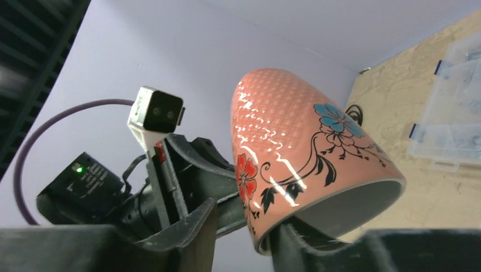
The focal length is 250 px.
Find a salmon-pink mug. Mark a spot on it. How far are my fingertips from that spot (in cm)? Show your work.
Where the fingertips would meet: pixel (241, 199), depth ≈ 14.6 cm
Salmon-pink mug: pixel (317, 175), depth ≈ 10.0 cm
Ahead = object depth - fingertip depth = 10.0 - 14.6 = -4.6 cm
Right of the fingertips ≈ 3.2 cm
Down from the fingertips ≈ -2.1 cm
Total distance = √(ahead² + right² + down²) = √((-4.6)² + 3.2² + (-2.1)²) = 6.0 cm
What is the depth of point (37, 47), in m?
2.084
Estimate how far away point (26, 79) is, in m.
2.110
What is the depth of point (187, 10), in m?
0.818
